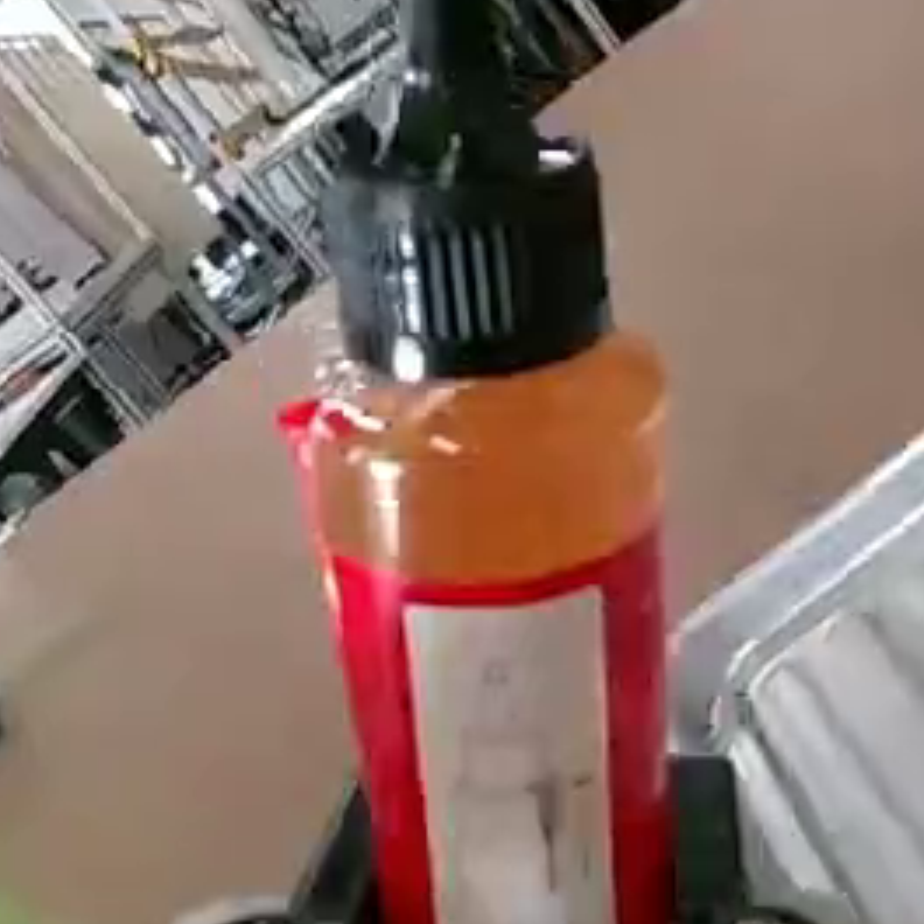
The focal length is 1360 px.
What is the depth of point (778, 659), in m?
0.318
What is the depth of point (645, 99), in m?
1.045
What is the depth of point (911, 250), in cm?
47.8
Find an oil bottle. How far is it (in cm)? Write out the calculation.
Position in the image: (477, 446)
Edges: (310, 481), (660, 475)
Size in the image = √((660 - 310)² + (481 - 475)²) = 350 px
Actual size ≈ 2.9 cm
Distance from the camera = focal length · actual size / size in the image = 1360 · 2.9 / 350 = 11.3 cm
